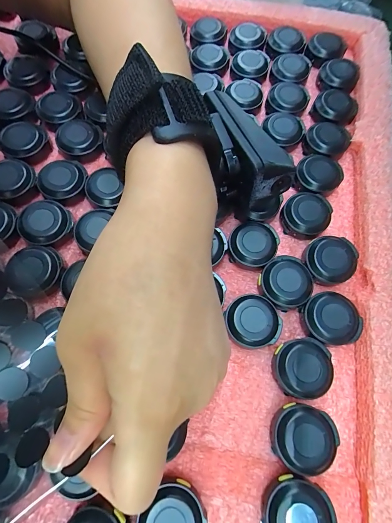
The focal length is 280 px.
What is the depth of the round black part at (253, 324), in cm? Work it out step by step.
Edges: (225, 321), (282, 321)
Real size ≈ 3.2 cm
Apparent size = 282 − 225 = 57 px
Distance from the camera = focal length × real size / apparent size = 280 × 3.2 / 57 = 15.7 cm
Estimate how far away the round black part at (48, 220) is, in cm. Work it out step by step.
Edges: (16, 223), (73, 223)
Real size ≈ 3.4 cm
Apparent size = 73 − 16 = 57 px
Distance from the camera = focal length × real size / apparent size = 280 × 3.4 / 57 = 16.7 cm
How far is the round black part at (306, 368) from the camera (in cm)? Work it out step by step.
Edges: (303, 338), (303, 399)
Real size ≈ 3.3 cm
Apparent size = 399 − 338 = 61 px
Distance from the camera = focal length × real size / apparent size = 280 × 3.3 / 61 = 15.1 cm
